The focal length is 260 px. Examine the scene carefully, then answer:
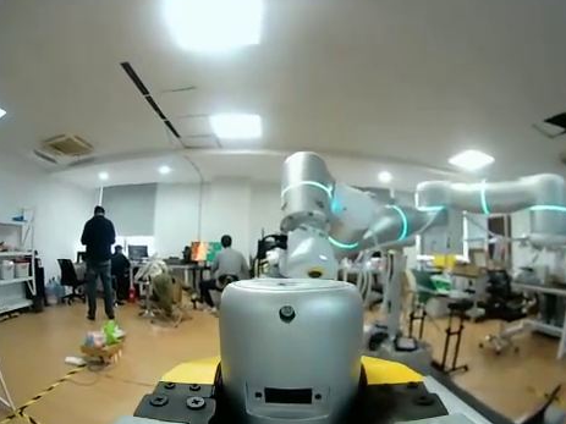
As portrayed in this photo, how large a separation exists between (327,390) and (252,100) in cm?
287.4

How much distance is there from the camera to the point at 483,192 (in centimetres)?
56.0

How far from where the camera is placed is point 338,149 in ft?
12.889

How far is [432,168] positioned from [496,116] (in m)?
2.109

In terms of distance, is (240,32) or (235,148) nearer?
(240,32)

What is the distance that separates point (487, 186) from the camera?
55.5 cm

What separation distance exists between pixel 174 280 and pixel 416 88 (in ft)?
12.341

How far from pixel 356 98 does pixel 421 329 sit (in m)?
2.547

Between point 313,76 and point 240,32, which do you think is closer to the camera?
point 240,32

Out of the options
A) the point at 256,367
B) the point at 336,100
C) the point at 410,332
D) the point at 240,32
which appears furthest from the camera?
the point at 336,100

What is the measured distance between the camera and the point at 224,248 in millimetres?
4086

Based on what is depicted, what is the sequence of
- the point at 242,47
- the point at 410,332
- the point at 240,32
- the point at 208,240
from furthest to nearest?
the point at 208,240 → the point at 410,332 → the point at 242,47 → the point at 240,32

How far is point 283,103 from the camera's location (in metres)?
2.662

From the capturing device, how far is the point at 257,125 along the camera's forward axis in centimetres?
314.1

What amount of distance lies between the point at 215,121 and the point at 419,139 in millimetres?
2723

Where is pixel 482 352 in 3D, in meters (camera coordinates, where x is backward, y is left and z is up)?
(-1.847, -2.144, -1.423)

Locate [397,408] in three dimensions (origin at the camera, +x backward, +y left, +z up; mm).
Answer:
(-52, -33, -55)

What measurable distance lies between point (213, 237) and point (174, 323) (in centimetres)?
185.6

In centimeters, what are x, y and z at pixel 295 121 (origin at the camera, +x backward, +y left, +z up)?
(-309.3, -14.1, 113.4)

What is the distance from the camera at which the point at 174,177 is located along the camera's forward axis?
188.20 inches

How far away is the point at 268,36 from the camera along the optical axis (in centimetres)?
163.4

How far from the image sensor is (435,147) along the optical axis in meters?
3.314
